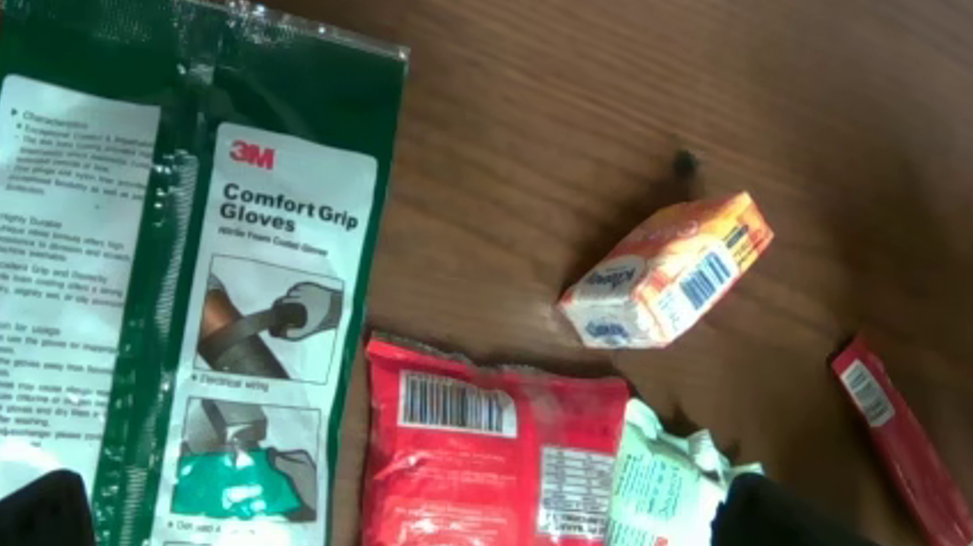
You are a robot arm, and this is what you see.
Question: If the green glove pack rolls and bumps the pale packet at (657, 528), does the pale packet at (657, 528) get pushed left or right as the camera sees it?
[A] left [B] right
Answer: [B]

Question: With image x growing to the right, if the target is the pale packet at (657, 528) and the gripper is at the red stick packet at (909, 469), is the error (target x minus gripper x) negative or positive?
[A] positive [B] negative
Answer: [B]

Question: If the green glove pack were nudged slightly to the right in the image, would the gap between it and the red stick packet at (909, 469) in the photo shrink?
[A] yes [B] no
Answer: [A]

Question: Suppose someone insists the green glove pack is not closer to the camera than the red stick packet at (909, 469). Are they right or wrong?
[A] wrong [B] right
Answer: [A]

